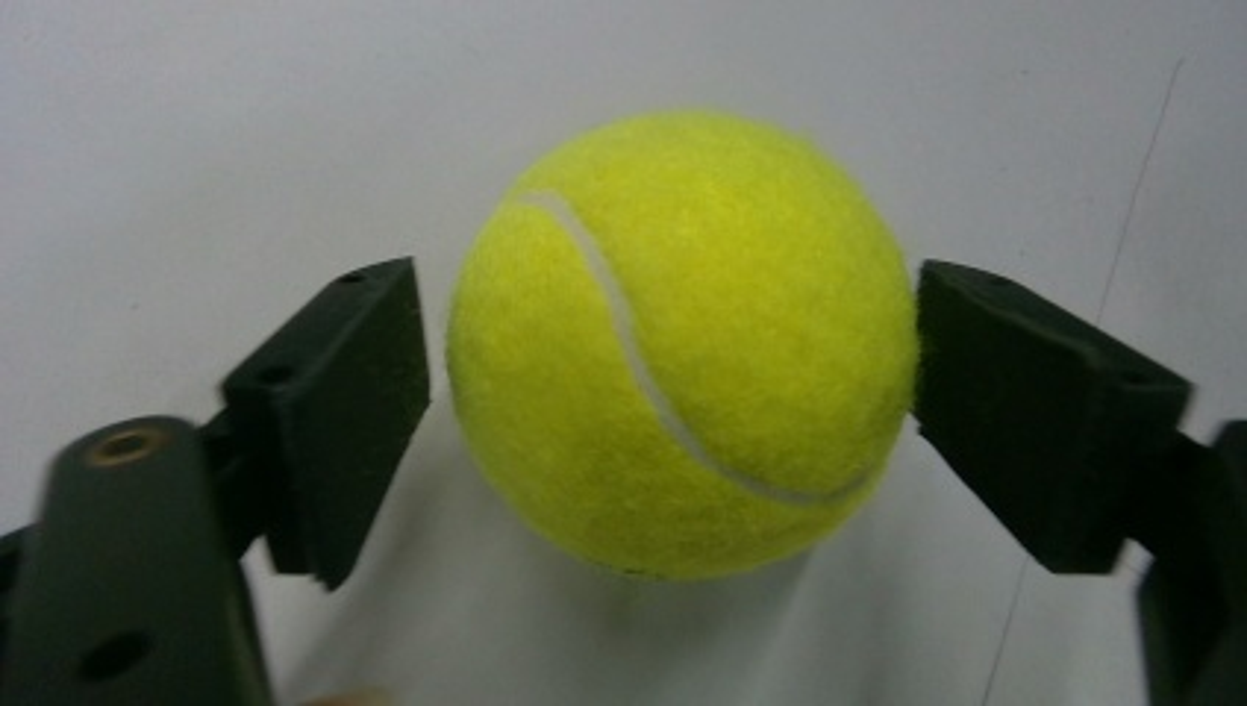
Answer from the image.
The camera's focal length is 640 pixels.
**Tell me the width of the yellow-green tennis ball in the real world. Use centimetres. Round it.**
5 centimetres

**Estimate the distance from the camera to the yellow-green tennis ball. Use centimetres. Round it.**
6 centimetres

